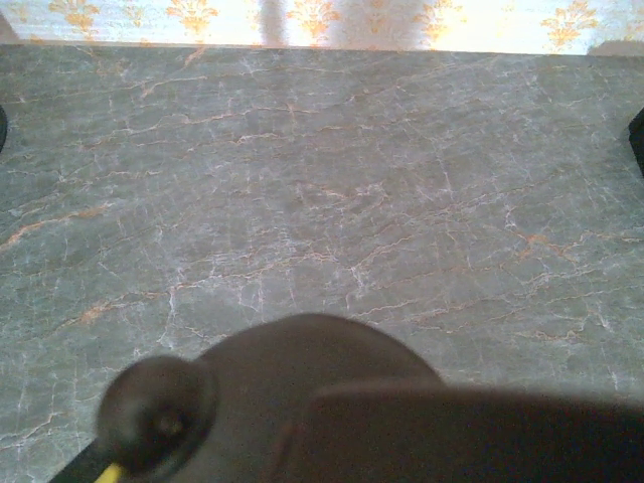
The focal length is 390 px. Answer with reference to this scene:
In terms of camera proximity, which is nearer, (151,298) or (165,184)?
(151,298)

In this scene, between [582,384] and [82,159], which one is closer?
[582,384]

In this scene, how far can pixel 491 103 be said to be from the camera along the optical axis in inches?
16.45

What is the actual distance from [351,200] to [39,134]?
333mm

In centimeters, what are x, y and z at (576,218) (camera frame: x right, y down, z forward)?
(21.8, -1.7, 34.0)

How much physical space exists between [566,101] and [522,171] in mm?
121

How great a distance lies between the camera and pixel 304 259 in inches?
12.74

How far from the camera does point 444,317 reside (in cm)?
29.6

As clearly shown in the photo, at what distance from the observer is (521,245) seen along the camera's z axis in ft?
1.07

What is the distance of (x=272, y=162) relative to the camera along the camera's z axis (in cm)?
37.9

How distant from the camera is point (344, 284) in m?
0.31

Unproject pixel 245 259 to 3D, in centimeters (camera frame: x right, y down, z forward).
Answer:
(-6.7, 1.7, 32.5)

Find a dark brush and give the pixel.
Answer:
(301, 403)

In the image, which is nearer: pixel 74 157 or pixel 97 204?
pixel 97 204

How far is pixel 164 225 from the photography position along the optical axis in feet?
1.12

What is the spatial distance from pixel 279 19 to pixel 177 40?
13.3 cm

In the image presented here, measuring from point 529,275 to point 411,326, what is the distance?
4.25 inches

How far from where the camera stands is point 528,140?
0.39 metres
